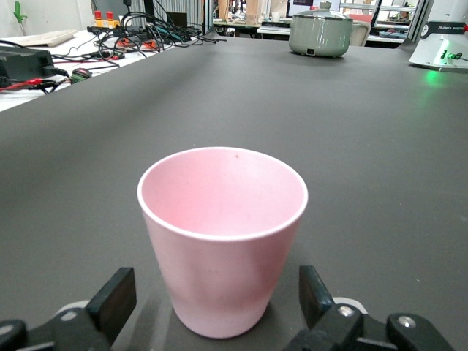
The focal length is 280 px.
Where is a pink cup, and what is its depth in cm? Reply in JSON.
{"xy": [223, 208], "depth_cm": 17.8}
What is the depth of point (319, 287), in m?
0.131
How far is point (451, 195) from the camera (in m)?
0.285
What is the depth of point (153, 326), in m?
0.153
